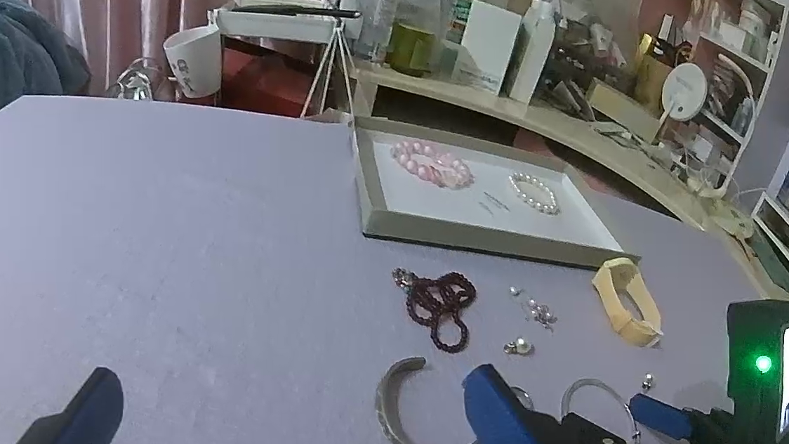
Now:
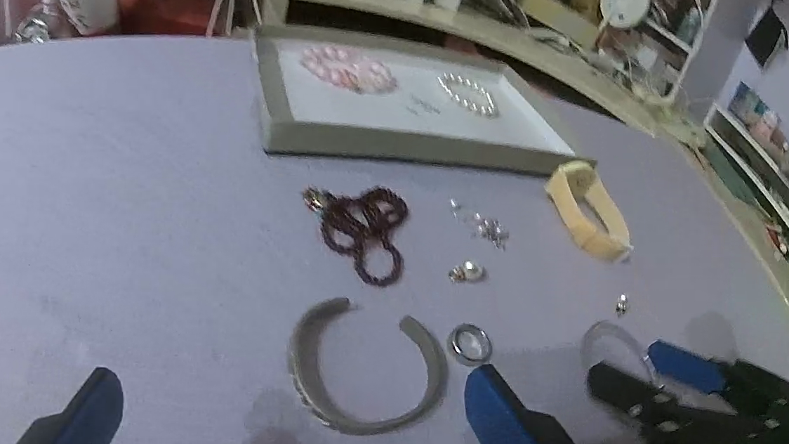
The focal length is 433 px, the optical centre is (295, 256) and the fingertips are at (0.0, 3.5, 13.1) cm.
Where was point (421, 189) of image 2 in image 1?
[488, 276]
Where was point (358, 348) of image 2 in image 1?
[429, 398]
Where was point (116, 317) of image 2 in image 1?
[240, 353]
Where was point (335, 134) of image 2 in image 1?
[420, 224]
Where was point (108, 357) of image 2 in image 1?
[231, 383]
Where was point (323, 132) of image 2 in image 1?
[411, 221]
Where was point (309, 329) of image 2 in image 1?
[393, 379]
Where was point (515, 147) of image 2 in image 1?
[570, 243]
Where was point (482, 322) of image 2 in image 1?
[527, 387]
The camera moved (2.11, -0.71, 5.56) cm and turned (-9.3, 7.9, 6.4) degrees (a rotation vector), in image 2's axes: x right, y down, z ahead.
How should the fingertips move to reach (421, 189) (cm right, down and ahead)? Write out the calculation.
Match in image 1: (488, 276)
Lens distortion: small
With the camera's turn undone = (488, 276) rotated by (9.3, -7.9, -6.4) degrees = (419, 189)
Parallax in x = 419 − 421 = -2 px, too small to triangulate
Depth ≈ 27.7 cm
Right of the camera ≈ 8.4 cm
Down from the camera ≈ -4.5 cm
Offset = (right, down, depth) − fingertips = (8.4, -4.5, 27.7) − (0.0, 3.5, 13.1) = (8.4, -8.0, 14.6) cm
Would the fingertips close on that exact spot? no
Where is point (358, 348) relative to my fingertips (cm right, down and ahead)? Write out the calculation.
Match in image 1: (429, 398)
Lens distortion: too large to triangulate
Depth ≈ 19.1 cm
Right of the camera ≈ 2.9 cm
Down from the camera ≈ 4.2 cm
Offset = (right, down, depth) − fingertips = (2.9, 4.2, 19.1) − (0.0, 3.5, 13.1) = (2.9, 0.7, 6.0) cm
Would the fingertips close on that exact spot? no
